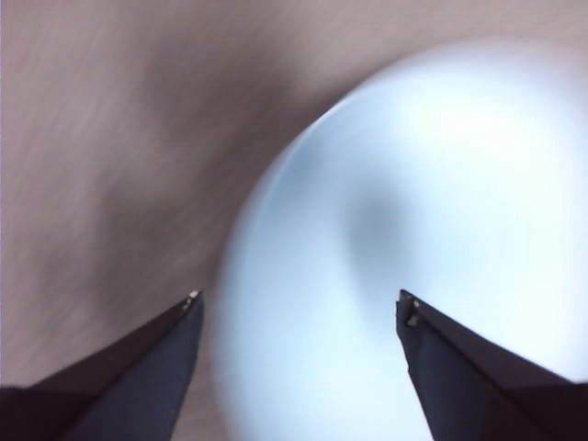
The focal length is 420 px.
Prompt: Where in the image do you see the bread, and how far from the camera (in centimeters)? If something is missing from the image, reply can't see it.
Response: can't see it

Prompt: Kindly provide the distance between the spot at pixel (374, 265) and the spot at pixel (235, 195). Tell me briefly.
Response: Between the spot at pixel (374, 265) and the spot at pixel (235, 195), the distance is 7.8 cm.

